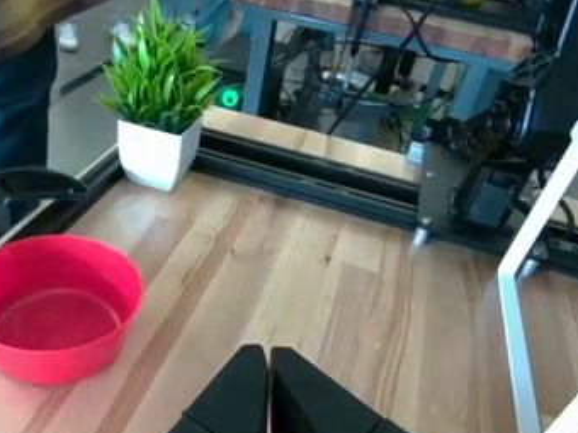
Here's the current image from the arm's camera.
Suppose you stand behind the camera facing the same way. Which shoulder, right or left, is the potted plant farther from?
Right.
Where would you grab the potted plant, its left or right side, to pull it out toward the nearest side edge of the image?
Left.
